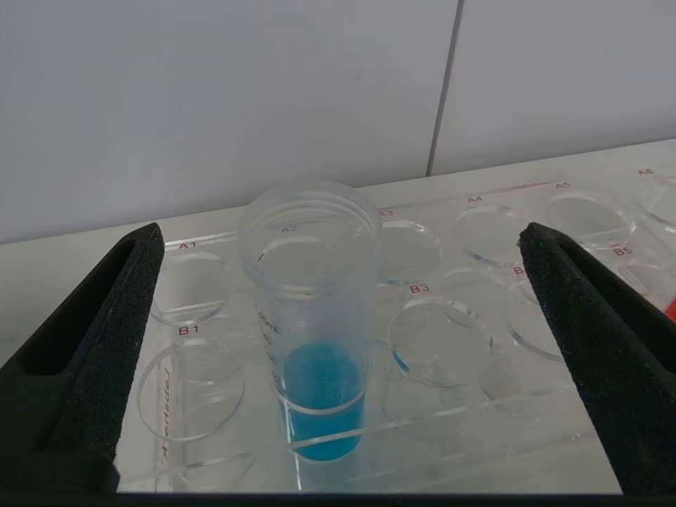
Say the depth of the surface at column 74, row 144. Give it in millimetres. A rough figure will do. -> 232
depth of the surface at column 414, row 91
Give it in millimetres. A rough figure will do. -> 267
How far does the camera sit from the surface at column 134, row 450 (millimetres)? A rough figure will do. -> 188
Determine the additional camera distance of the surface at column 242, row 175 over the surface at column 515, row 480. Give it in millimetres. A rough figure will do. -> 83
How far is the surface at column 414, row 91 located from the surface at column 242, row 175 (millimetres)? A rough figure will do. -> 113
How far away does the surface at column 606, row 203 sit from the point where this was shot (millimetres)? A rough figure will do. -> 186
need distance the surface at column 134, row 450 to the surface at column 465, row 387
Give it in millimetres. A rough figure will do. -> 148
